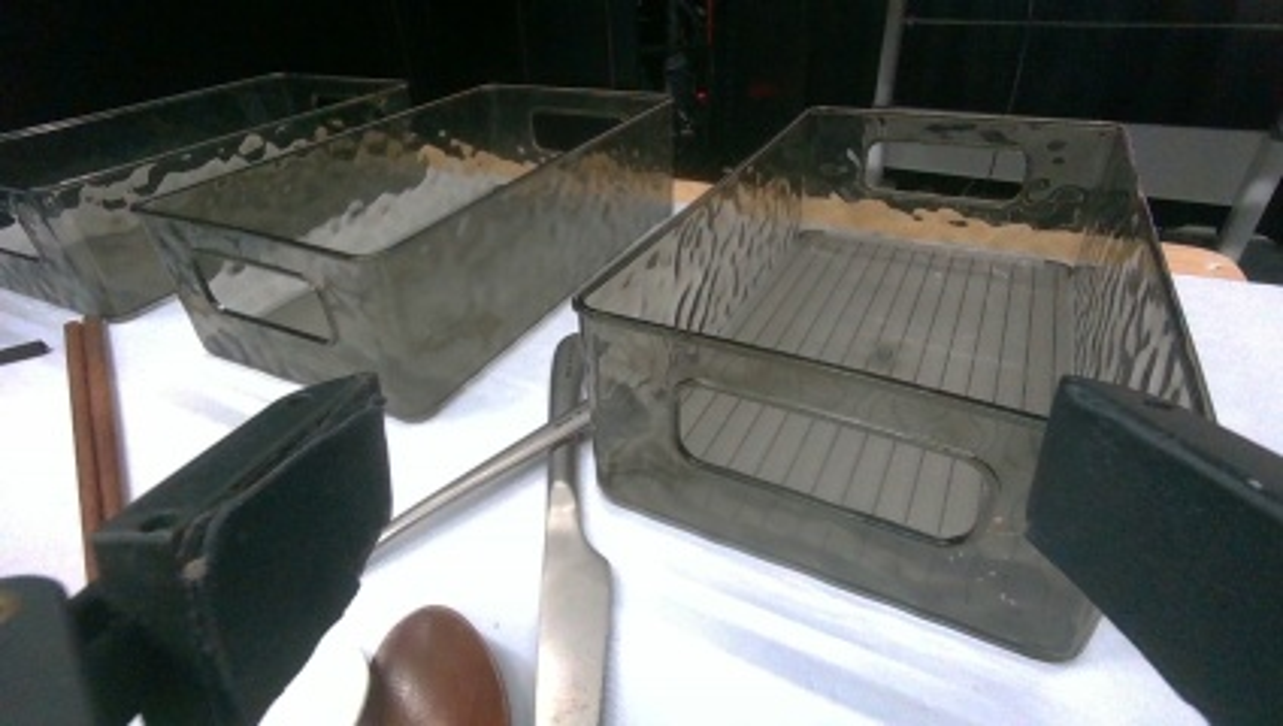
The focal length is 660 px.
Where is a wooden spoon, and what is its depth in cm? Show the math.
Position in the image: (434, 673)
Opposite edges: (370, 665), (494, 665)
Span in the image = 494 - 370 = 124 px
True span ≈ 3.1 cm
Distance = focal length * true span / span in the image = 660 * 3.1 / 124 = 16.5 cm
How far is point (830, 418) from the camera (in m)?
0.166
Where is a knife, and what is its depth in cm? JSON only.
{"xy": [576, 567], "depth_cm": 20.3}
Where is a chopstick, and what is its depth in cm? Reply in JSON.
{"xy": [86, 334], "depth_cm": 33.9}
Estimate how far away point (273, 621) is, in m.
0.064
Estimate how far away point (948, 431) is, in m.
0.152
